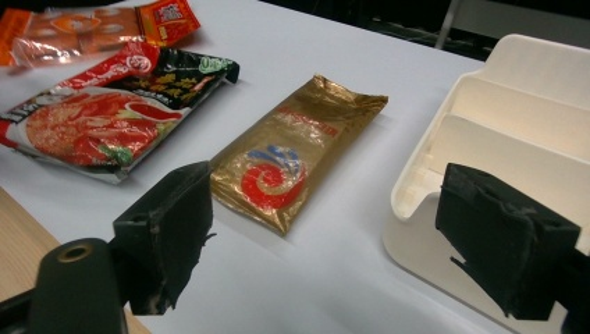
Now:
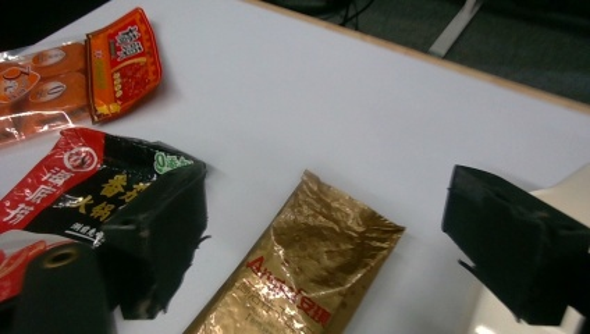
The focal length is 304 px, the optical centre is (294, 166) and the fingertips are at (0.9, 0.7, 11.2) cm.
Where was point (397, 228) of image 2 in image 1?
[382, 100]
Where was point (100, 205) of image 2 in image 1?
[156, 85]
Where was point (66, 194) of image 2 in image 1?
[128, 78]
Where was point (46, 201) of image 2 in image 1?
[114, 78]
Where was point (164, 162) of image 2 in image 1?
[208, 63]
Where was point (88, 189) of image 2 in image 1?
[145, 78]
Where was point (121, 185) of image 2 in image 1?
[171, 79]
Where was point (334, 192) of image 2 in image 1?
[335, 86]
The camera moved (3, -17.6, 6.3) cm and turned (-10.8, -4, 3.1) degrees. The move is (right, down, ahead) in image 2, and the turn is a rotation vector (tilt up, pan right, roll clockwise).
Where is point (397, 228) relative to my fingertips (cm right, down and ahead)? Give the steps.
Match in image 1: (382, 100)
Lens distortion: small
Without the rotation = (382, 100) rotated by (10.8, 4, -3.1) degrees = (406, 28)
Parallax in y = 28 - 228 = -200 px
Pixels from centre = 28 - 166 = -138 px
Depth = (focal length * move down - pixels from centre * move ahead) / parallax = (304 * (-17.6) - (-138) * 6.3) / (-200) = (-5350.4 - (-869.4)) / (-200) = -4481 / (-200) = 22.4 cm
Right of the camera = (x - centre x) * depth / focal length = (397 - 294) * 22.4 / 304 = 7.6 cm
Down from the camera = (y - centre y) * depth / focal length = (228 - 166) * 22.4 / 304 = 4.6 cm
From the fingertips = (right, down, depth) - fingertips = (7.6, 4.6, 22.4) - (0.9, 0.7, 11.2) = (6.7, 3.9, 11.2) cm
Between the fingers? no
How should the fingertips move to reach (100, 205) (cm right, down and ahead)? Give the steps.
Match in image 1: (156, 85)
Lens distortion: small
Without the rotation = (156, 85) rotated by (10.8, 4, -3.1) degrees = (167, 31)
Parallax in y = 31 - 205 = -174 px
Pixels from centre = 31 - 166 = -135 px
Depth = (focal length * move down - pixels from centre * move ahead) / parallax = (304 * (-17.6) - (-135) * 6.3) / (-174) = (-5350.4 - (-850.5)) / (-174) = -4499.9 / (-174) = 25.9 cm
Right of the camera ≈ -16.7 cm
Down from the camera ≈ 3.3 cm
From the fingertips = (right, down, depth) - fingertips = (-16.7, 3.3, 25.9) - (0.9, 0.7, 11.2) = (-17.6, 2.6, 14.7) cm
Between the fingers? no
